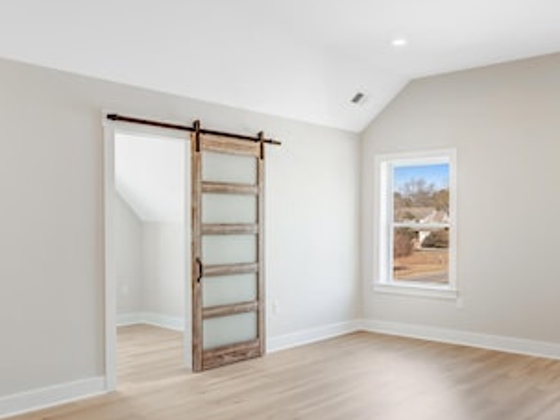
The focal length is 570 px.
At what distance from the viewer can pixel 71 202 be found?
4.37 m

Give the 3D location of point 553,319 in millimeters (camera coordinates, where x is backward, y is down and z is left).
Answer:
(-5447, 1081, -2707)

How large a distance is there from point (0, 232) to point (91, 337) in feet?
3.45

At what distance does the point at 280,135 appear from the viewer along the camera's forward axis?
20.1ft

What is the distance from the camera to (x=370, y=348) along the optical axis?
596 centimetres

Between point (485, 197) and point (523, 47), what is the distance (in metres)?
1.53

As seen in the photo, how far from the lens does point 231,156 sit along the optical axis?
5.60m

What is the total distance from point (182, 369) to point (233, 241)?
4.25 ft

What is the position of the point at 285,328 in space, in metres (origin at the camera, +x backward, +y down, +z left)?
(-6.09, 1.28, -0.07)

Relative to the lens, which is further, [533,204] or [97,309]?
[533,204]

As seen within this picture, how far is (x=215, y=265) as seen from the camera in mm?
5392

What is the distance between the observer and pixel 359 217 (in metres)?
7.08

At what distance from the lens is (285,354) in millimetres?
5789

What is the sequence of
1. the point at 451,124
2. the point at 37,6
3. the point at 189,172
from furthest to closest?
1. the point at 451,124
2. the point at 189,172
3. the point at 37,6

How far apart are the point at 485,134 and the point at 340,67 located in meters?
1.68

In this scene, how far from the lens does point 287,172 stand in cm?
620

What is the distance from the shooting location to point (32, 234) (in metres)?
4.16

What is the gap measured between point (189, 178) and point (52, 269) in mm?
1487

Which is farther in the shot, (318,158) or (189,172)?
(318,158)

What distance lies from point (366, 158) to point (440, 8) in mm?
2739

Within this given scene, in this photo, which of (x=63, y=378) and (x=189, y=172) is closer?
(x=63, y=378)

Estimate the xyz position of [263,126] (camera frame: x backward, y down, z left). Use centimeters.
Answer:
(-594, -84, 16)

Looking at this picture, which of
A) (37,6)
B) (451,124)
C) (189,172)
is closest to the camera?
(37,6)
